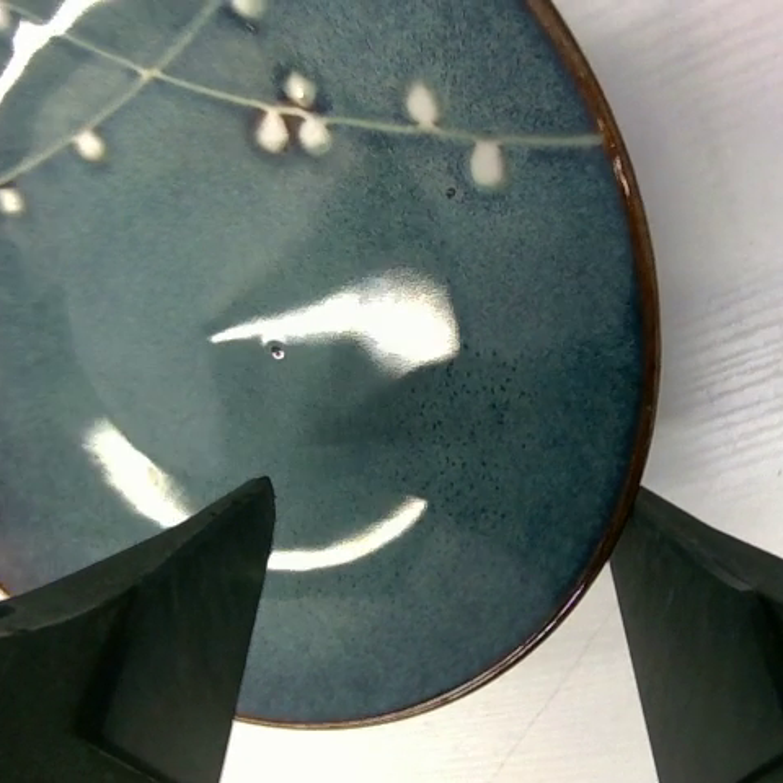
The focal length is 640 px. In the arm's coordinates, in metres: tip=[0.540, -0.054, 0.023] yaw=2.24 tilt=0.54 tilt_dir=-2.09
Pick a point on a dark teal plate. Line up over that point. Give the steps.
Dark teal plate: at (320, 245)
Where the gripper would land: (440, 482)
Gap right in the image ≈ -0.030 m
Gap up in the image ≈ 0.056 m
Image right, in the arm's axes = (cos(yaw), sin(yaw)) = (cos(2.24), sin(2.24)) = (-0.620, 0.784)
Image up, in the arm's axes = (-sin(yaw), cos(yaw)) = (-0.784, -0.620)
Move = gap right × image right + gap up × image up = -0.030 × (-0.620, 0.784) + 0.056 × (-0.784, -0.620) = (-0.025, -0.058) m
Goal = tip + move = (0.540, -0.054) + (-0.025, -0.058) = (0.515, -0.112) m
Distance to move = √((-0.025)² + (-0.058)²) = 0.063 m
Lined up to begin with (within 0.02 m)? 0.063 ≥ 0.02, so no
